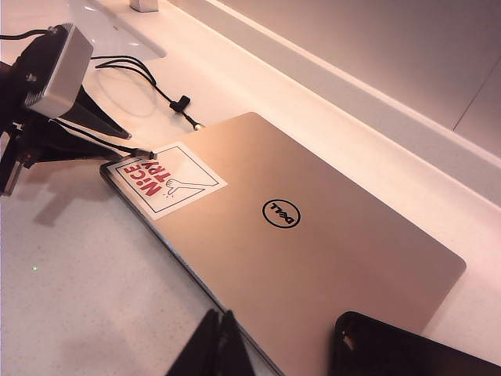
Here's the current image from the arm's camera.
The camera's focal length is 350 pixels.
Operator: How should the TCP move vertically in its camera image, up or down, to point straight at the black phone?
Robot: down
Operator: Approach-axis distance from fingertips to the silver Dell laptop, please. I need it in cm. Number only.
Robot: 19.6
Operator: Identify whether the silver Dell laptop is left or right of the gripper in the image.
Robot: right
Operator: For the next grasp on the red-lettered sticker, shift left or shift right?
Robot: left
Operator: Should the end effector go left or right so it's aligned with the black phone?
Robot: right
Operator: Tell me the along-axis distance from the gripper's tips to the black phone. I need it in cm. Number only.
Robot: 10.7
